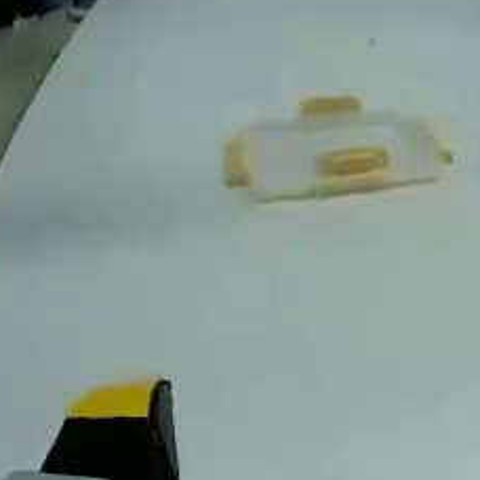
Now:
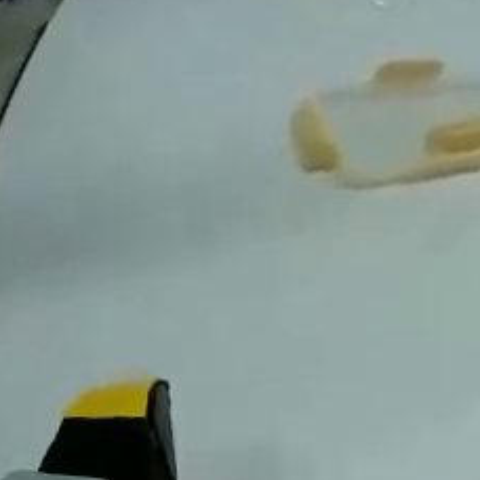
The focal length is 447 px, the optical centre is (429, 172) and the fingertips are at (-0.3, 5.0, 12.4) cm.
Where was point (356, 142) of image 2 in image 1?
[269, 164]
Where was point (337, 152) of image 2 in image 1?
[249, 172]
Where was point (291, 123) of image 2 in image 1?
[225, 146]
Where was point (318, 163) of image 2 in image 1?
[237, 180]
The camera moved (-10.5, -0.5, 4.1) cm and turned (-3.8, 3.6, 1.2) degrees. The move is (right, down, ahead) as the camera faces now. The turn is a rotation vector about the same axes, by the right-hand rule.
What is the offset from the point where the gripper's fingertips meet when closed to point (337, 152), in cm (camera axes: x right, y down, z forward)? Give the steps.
In image 1: (249, 172)
Lens distortion: too large to triangulate
Depth ≈ 30.2 cm
Right of the camera = (x − centre x) × depth ÷ focal length = (337 − 429) × 30.2 ÷ 447 = -6.2 cm
Down from the camera = (y − centre y) × depth ÷ focal length = (152 − 172) × 30.2 ÷ 447 = -1.4 cm
Offset = (right, down, depth) − fingertips = (-6.2, -1.4, 30.2) − (-0.3, 5.0, 12.4) = (-5.9, -6.4, 17.8) cm
Would closing now pinch that exact spot? no
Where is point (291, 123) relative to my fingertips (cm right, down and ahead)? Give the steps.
In image 1: (225, 146)
Lens distortion: too large to triangulate
Depth ≈ 32.7 cm
Right of the camera ≈ -10.5 cm
Down from the camera ≈ -3.7 cm
Offset = (right, down, depth) − fingertips = (-10.5, -3.7, 32.7) − (-0.3, 5.0, 12.4) = (-10.2, -8.7, 20.3) cm
Would closing now pinch that exact spot? no
